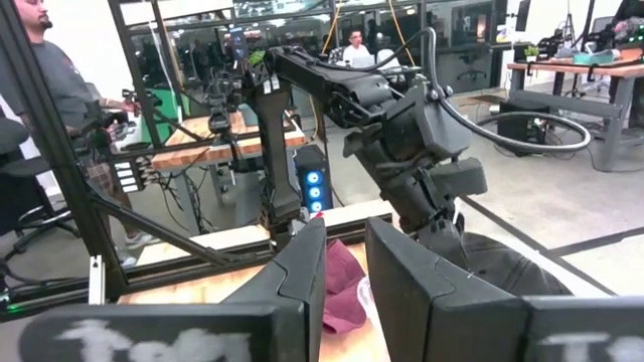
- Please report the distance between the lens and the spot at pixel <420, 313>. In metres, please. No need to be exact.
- About 0.07 m.
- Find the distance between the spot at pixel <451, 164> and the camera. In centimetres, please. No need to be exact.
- 38 cm.
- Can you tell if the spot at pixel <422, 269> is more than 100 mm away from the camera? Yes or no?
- No.
